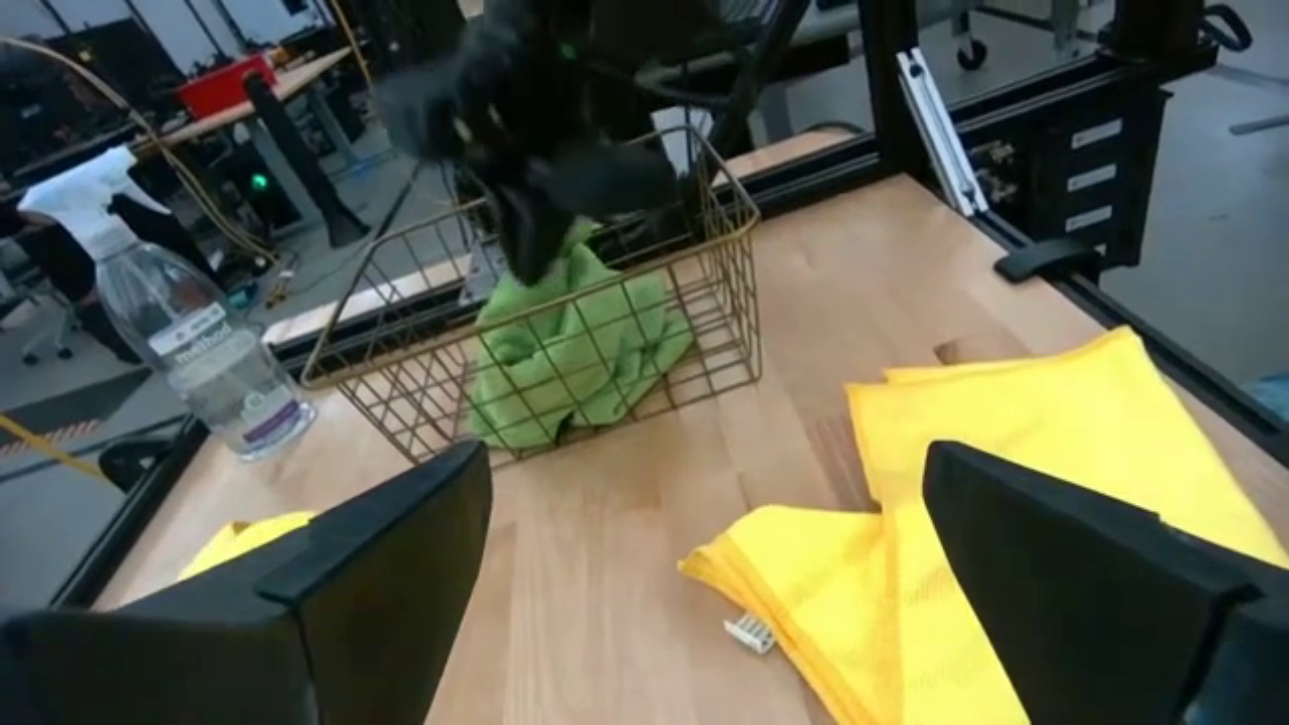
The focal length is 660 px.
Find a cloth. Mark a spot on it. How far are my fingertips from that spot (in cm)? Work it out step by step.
Where the fingertips would meet: at (710, 483), depth: about 11.0 cm
Cloth: at (570, 361), depth: about 41.6 cm
Ahead = object depth - fingertip depth = 41.6 - 11.0 = 30.6 cm
Right of the fingertips: about -6.0 cm
Down from the fingertips: about -2.4 cm
Straight-line distance = sqrt(ahead^2 + right^2 + down^2) = sqrt(30.6^2 + (-6.0)^2 + (-2.4)^2) = 31.3 cm
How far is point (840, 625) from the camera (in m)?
0.28
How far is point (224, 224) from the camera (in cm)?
400.0
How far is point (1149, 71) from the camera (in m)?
0.58
